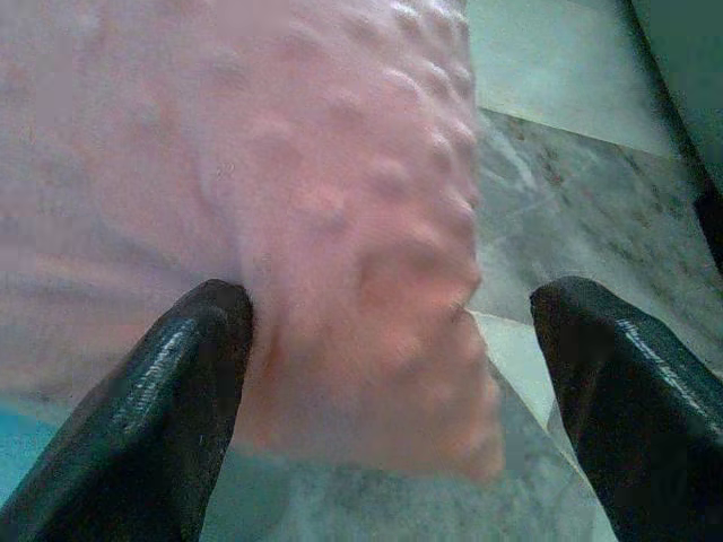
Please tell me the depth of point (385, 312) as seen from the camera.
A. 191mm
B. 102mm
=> B.
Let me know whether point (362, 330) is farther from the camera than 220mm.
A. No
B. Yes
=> A.
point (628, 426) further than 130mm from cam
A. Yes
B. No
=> B.
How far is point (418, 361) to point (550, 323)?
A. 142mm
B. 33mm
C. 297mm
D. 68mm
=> B.
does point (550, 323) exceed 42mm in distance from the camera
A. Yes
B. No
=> A.
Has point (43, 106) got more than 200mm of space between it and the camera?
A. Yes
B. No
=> B.
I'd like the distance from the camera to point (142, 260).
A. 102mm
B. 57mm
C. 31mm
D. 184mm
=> A.
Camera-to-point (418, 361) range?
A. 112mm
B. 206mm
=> A.
